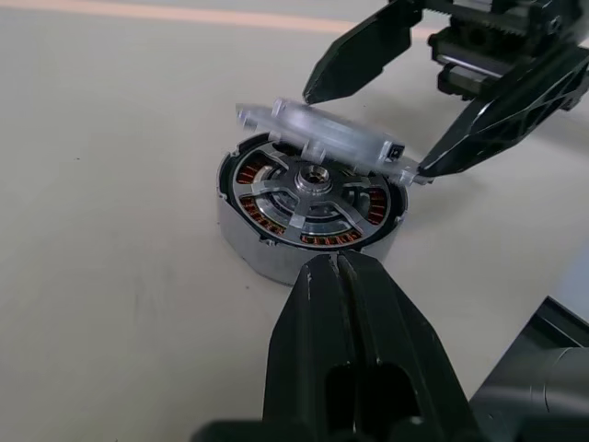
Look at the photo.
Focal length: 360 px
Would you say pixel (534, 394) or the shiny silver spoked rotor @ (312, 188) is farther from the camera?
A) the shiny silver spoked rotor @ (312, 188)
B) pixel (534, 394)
B)
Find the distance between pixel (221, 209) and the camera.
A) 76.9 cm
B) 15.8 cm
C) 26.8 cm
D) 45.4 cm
B)
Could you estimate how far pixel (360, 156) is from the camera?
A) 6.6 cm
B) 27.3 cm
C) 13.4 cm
C)
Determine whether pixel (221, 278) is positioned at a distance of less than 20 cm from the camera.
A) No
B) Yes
B)
